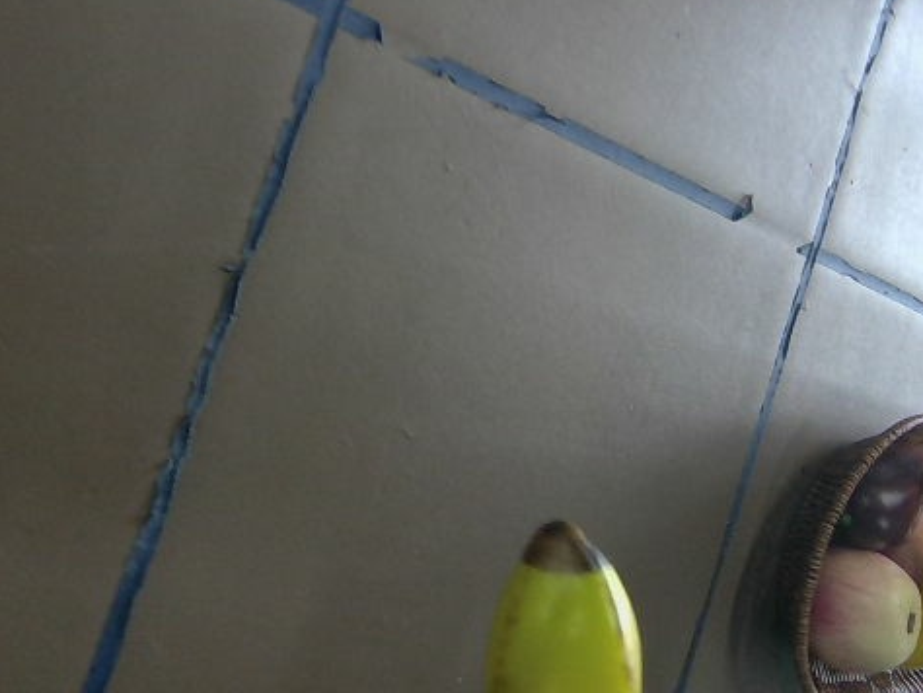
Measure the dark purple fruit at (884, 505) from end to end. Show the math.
Physical size ≈ 8.2 cm
Opposite edges: (860, 548), (916, 450)
Apparent size = √((916 − 860)² + (548 − 450)²) = 113 px
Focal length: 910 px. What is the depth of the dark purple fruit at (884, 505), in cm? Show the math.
Distance = focal length × physical size ÷ apparent size = 910 × 8.2 ÷ 113 = 66.0 cm
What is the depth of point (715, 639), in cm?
60.4
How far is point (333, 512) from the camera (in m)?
0.399
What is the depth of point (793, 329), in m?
0.607
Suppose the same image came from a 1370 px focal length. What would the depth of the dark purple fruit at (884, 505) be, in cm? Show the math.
Distance = focal length × physical size ÷ apparent size = 1370 × 8.2 ÷ 113 = 99.4 cm
